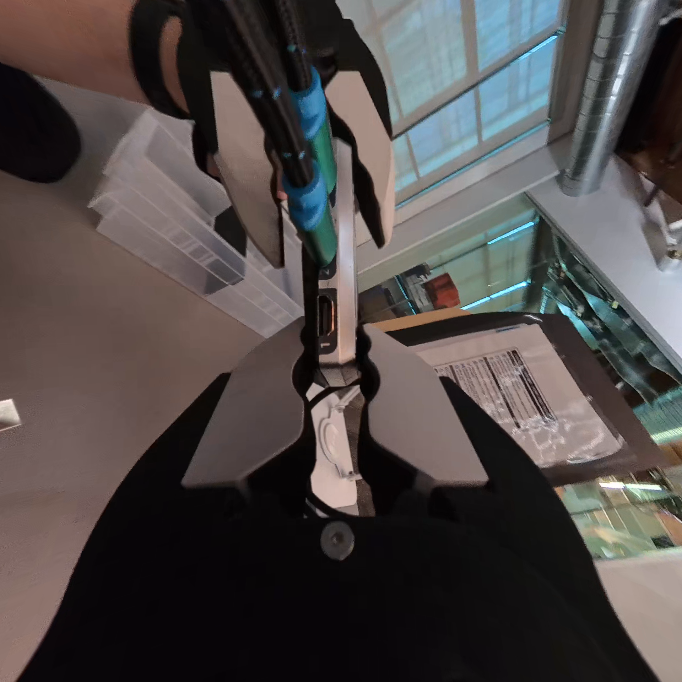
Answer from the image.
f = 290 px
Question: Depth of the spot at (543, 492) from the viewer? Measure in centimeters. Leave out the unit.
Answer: 6.1

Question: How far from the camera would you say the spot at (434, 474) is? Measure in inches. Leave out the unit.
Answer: 2.5

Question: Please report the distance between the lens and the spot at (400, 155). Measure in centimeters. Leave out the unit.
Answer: 293.5

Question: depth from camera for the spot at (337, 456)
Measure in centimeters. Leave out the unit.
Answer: 55.3

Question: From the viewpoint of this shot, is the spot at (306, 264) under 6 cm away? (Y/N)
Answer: N.

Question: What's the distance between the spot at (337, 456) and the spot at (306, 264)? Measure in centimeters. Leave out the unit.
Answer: 51.3

